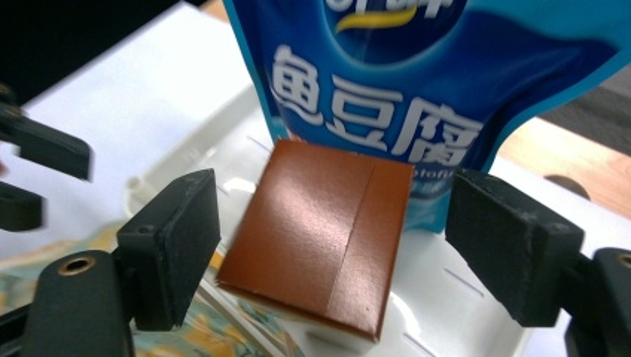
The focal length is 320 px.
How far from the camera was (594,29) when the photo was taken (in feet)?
0.366

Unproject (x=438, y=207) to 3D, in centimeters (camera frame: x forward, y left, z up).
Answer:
(23.9, -9.1, -2.2)

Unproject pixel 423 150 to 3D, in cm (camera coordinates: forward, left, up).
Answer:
(16.9, -5.7, 1.4)

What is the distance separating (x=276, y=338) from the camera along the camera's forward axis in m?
0.207

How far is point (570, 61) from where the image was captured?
121 millimetres

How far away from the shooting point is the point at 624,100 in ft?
3.951

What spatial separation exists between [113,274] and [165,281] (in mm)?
10

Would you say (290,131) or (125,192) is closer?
(290,131)

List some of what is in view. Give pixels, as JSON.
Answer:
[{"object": "brown Oreo box", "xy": [316, 235]}]

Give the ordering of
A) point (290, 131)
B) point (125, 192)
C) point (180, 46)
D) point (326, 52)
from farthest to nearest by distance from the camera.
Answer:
1. point (180, 46)
2. point (125, 192)
3. point (290, 131)
4. point (326, 52)

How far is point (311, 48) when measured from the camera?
0.166 metres

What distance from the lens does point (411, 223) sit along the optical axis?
0.851ft

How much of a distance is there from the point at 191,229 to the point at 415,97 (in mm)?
123

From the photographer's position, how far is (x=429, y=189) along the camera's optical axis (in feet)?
0.656

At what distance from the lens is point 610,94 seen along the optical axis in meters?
1.224

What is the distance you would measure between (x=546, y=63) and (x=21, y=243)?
0.430 meters

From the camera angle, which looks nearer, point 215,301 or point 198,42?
point 215,301

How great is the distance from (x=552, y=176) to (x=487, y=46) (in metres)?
0.271
